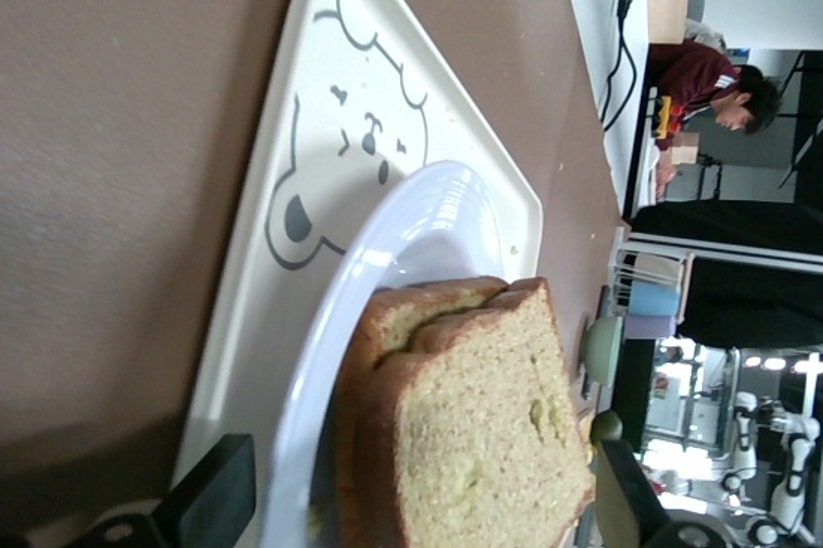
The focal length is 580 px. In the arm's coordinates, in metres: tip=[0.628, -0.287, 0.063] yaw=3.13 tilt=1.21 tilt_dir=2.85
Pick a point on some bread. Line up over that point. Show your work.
Bread: at (468, 442)
Where the gripper would land: (231, 418)
Error right in the picture ≈ 0.043 m
Error up in the picture ≈ -0.023 m
Picture right, in the arm's axes = (cos(yaw), sin(yaw)) = (cos(3.13), sin(3.13)) = (-1.000, 0.012)
Picture up, in the arm's axes = (-sin(yaw), cos(yaw)) = (-0.012, -1.000)
Move = error right · picture right + error up · picture up = 0.043 · (-1.000, 0.012) + (-0.023) · (-0.012, -1.000) = (-0.043, 0.024) m
Goal = tip + move = (0.628, -0.287) + (-0.043, 0.024) = (0.585, -0.263) m
Distance to move = √((-0.043)² + 0.024²) = 0.049 m
Lined up before the move (within 0.02 m)? 0.049 ≥ 0.02, so no
